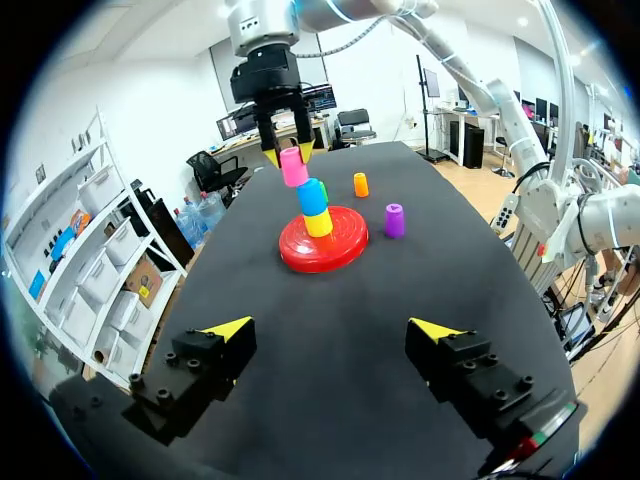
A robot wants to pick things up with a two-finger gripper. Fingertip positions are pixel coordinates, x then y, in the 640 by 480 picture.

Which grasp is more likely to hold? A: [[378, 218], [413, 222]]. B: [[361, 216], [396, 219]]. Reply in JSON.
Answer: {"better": "A", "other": "finger_hits_object"}

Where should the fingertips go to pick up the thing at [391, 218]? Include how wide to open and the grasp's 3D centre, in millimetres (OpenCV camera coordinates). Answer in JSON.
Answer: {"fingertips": [[380, 223], [408, 222]], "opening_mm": 52, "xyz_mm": [118, -39, 370]}

